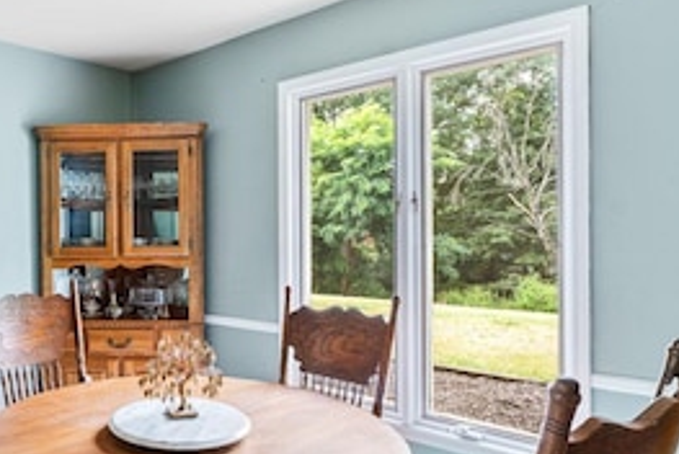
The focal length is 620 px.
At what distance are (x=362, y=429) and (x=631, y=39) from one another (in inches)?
66.3

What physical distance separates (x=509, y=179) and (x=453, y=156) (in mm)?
255

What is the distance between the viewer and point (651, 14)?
2.52 m

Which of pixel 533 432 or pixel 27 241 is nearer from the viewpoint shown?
pixel 533 432

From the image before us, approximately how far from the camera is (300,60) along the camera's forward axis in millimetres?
3341

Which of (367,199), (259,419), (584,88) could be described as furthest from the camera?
(367,199)

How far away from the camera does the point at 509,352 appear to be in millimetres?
2890

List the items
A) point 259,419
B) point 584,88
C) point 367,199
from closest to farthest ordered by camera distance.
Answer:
point 259,419 < point 584,88 < point 367,199

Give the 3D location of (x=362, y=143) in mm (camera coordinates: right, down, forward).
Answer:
(62, -414, 3228)

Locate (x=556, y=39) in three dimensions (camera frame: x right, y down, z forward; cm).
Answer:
(75, -71, 270)

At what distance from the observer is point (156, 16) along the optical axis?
3.12m

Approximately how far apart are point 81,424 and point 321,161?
206 centimetres

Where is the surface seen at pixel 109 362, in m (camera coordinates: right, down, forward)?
(-1.31, 0.78, 3.31)

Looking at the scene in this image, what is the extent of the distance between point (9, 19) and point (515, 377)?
294 cm

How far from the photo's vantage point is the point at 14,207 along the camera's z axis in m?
3.30

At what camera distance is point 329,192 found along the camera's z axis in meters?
3.35

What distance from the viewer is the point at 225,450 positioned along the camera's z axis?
5.05ft

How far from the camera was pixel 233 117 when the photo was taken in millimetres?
3605

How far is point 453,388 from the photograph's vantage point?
3.02 metres

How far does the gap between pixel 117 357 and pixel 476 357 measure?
1816 millimetres

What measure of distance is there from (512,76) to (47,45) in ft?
8.13

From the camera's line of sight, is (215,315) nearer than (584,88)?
No

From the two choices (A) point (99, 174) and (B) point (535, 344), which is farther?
(A) point (99, 174)
